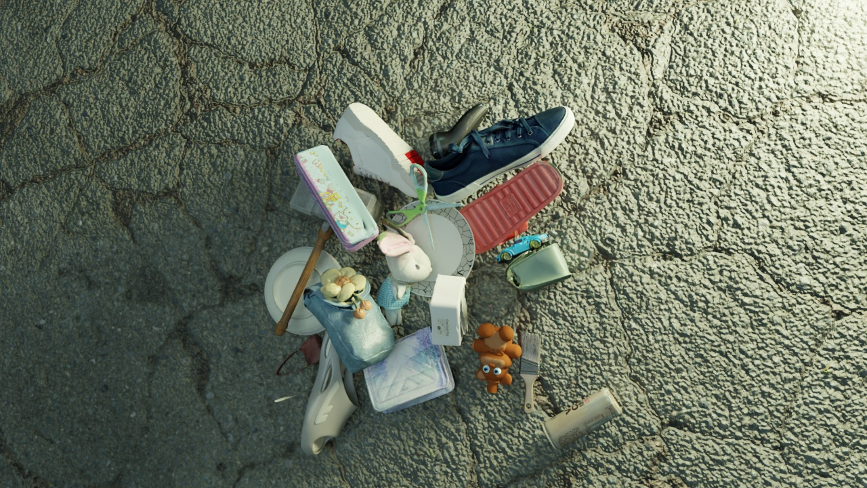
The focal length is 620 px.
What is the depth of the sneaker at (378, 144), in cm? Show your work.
Edge pixels: (337, 121), (416, 196)
Physical span across the view ~ 21.5 cm
Span in the image = sqrt((416 - 337)**2 + (196 - 121)**2) = 109 px
Distance from the camera = focal length * physical span / span in the image = 620 * 21.5 / 109 = 122.3 cm
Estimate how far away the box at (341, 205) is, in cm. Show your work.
Edge pixels: (304, 150), (365, 245)
Physical span across the view ~ 21.1 cm
Span in the image = sqrt((365 - 304)**2 + (245 - 150)**2) = 113 px
Distance from the camera = focal length * physical span / span in the image = 620 * 21.1 / 113 = 115.8 cm
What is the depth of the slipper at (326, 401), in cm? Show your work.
Edge pixels: (329, 336), (302, 449)
Physical span across the view ~ 22.5 cm
Span in the image = sqrt((329 - 302)**2 + (449 - 336)**2) = 116 px
Distance from the camera = focal length * physical span / span in the image = 620 * 22.5 / 116 = 120.3 cm
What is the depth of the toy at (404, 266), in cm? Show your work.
Edge pixels: (395, 225), (395, 325)
Physical span across the view ~ 19.0 cm
Span in the image = 325 - 225 = 100 px
Distance from the camera = focal length * physical span / span in the image = 620 * 19.0 / 100 = 117.8 cm
